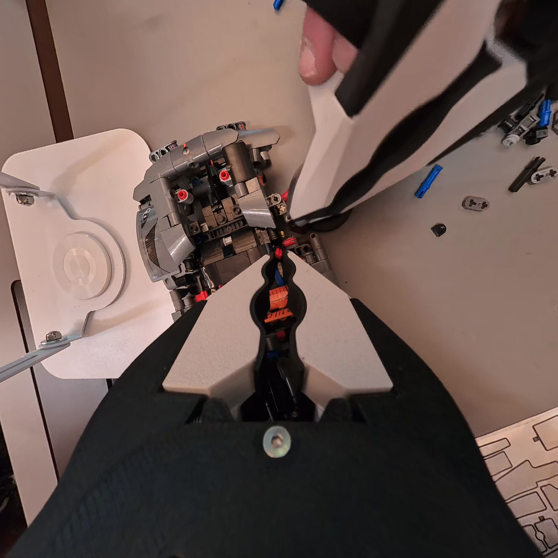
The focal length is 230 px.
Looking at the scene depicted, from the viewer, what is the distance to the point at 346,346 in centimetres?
7.5

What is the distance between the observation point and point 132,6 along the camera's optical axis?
0.628 feet

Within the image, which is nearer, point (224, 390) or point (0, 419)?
point (224, 390)

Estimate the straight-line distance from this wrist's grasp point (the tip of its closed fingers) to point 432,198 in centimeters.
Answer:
12.2

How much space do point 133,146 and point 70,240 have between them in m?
0.104

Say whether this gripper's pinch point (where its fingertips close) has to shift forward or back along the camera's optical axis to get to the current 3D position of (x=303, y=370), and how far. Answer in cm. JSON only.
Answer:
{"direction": "back", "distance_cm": 8.3}

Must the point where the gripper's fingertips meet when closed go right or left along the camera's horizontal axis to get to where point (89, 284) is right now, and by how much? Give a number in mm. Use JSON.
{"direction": "left", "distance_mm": 175}

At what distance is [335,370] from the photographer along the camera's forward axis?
0.221 ft

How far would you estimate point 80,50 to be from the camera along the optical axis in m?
0.203

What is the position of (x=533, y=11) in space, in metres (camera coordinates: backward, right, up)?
(-0.074, 0.081, 0.085)

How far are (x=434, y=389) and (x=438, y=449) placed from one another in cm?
1.5

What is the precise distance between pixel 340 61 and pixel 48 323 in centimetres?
32.5

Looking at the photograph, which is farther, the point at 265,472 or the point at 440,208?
the point at 440,208

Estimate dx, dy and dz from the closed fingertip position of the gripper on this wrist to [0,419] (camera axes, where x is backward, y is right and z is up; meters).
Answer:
(-0.122, -0.326, -0.180)

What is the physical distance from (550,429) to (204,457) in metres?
0.265

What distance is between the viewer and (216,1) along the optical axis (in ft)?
0.591

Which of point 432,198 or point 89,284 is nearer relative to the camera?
point 432,198

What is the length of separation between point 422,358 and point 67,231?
0.332m

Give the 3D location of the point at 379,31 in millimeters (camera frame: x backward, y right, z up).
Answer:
(-62, 27, 65)

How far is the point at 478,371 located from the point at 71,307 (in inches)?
14.28

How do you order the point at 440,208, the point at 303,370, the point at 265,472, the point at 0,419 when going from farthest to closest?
1. the point at 0,419
2. the point at 440,208
3. the point at 303,370
4. the point at 265,472

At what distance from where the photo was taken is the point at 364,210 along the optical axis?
7.10 inches

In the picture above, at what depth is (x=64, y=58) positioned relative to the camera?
8.13 inches

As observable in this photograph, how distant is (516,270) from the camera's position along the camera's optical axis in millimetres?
168

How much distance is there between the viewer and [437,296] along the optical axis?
179 millimetres

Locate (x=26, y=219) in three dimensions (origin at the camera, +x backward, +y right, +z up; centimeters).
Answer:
(-22.9, -24.6, 5.8)

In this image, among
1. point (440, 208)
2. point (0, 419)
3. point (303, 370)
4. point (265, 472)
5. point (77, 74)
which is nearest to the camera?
point (265, 472)
